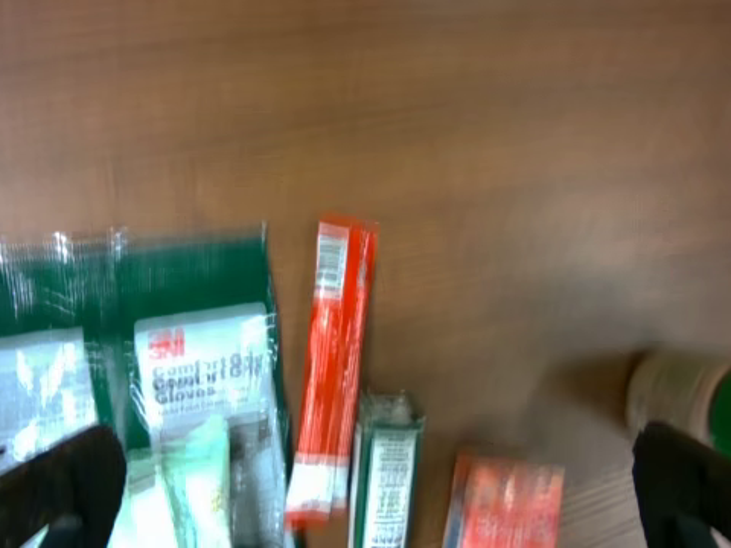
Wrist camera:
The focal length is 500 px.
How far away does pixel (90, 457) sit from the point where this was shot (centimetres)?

8.5

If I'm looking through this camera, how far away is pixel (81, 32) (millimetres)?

247

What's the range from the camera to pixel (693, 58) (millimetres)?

325

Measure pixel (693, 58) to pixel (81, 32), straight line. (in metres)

0.372

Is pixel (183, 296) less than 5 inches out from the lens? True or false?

False.

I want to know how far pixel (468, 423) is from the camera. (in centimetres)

27.8

